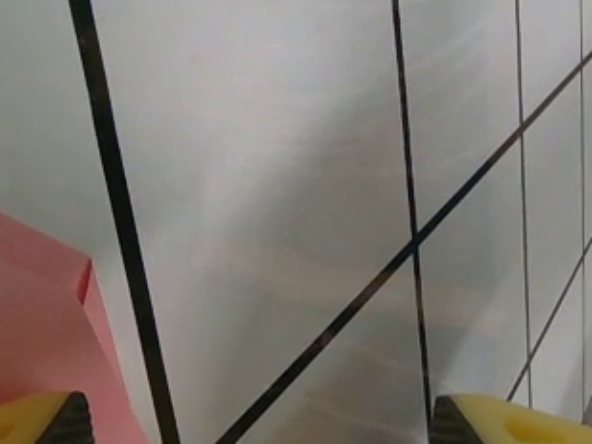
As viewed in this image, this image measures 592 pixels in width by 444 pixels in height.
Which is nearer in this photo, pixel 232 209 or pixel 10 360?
pixel 10 360

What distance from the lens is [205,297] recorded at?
0.132 meters

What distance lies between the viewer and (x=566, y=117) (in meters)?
0.341

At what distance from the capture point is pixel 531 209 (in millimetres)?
307

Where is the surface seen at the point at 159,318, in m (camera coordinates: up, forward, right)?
(-0.015, 0.122, -0.022)

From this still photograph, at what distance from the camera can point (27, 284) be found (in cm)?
9.5

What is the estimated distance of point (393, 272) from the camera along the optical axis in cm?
19.8

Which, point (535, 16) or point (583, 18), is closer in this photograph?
point (535, 16)

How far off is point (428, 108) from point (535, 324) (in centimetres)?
15.6

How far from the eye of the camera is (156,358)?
4.83 inches

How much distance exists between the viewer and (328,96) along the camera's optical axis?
0.524 feet

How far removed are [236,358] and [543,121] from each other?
21.2cm

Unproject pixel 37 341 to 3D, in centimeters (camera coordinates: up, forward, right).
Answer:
(-1.5, 9.7, -3.3)

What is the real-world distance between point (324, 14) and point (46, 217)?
0.080 m

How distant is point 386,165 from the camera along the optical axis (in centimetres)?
18.8

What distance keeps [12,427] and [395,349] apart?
0.135 metres

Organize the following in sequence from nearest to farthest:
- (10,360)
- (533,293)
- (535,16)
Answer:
(10,360) < (535,16) < (533,293)

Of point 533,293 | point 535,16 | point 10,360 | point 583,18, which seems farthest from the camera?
point 583,18

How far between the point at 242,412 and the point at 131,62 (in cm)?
7.1

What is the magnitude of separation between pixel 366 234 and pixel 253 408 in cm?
5.3

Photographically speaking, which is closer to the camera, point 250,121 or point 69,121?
point 69,121

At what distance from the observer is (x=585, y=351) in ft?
1.408

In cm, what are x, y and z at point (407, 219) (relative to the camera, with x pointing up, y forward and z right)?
(0.1, 20.1, 2.9)
